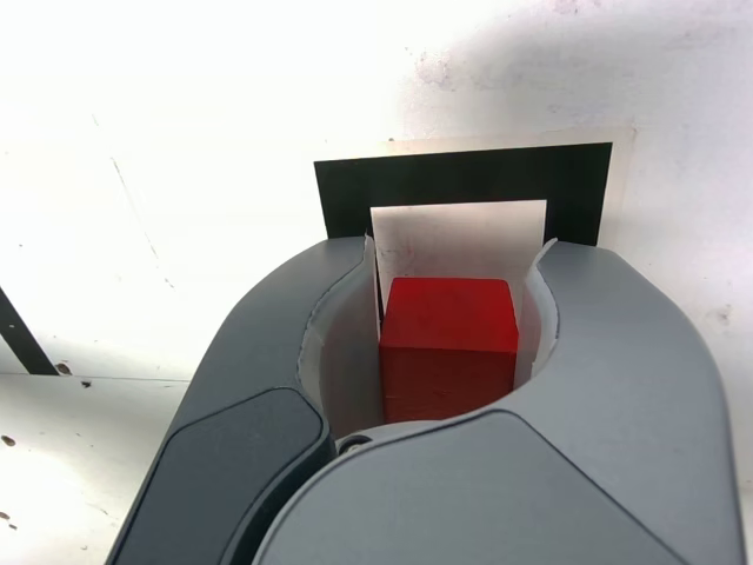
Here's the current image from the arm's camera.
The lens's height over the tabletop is 153 mm.
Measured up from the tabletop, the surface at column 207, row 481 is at 120 mm.
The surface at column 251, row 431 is 111 mm above the tabletop.
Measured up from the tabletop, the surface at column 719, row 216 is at 0 mm.
